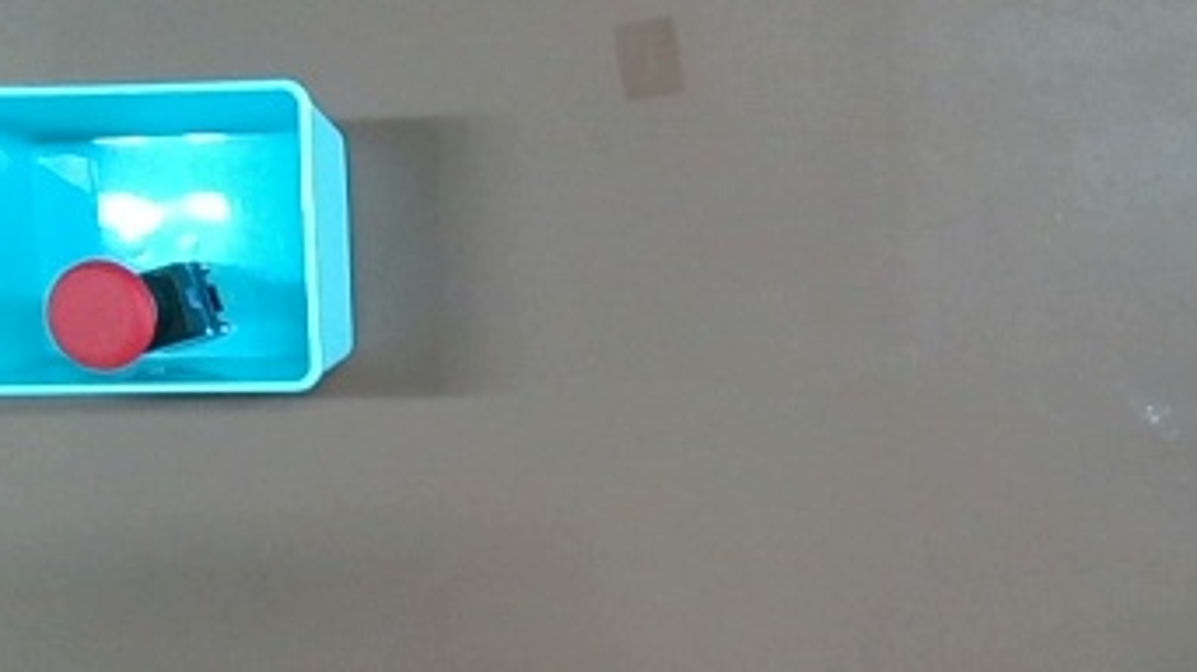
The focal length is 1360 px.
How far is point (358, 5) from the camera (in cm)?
53.5
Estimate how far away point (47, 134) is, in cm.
52.7
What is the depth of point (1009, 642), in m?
0.56
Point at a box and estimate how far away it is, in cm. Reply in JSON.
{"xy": [47, 180], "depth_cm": 54.4}
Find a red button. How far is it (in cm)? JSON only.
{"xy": [103, 313], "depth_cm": 46.9}
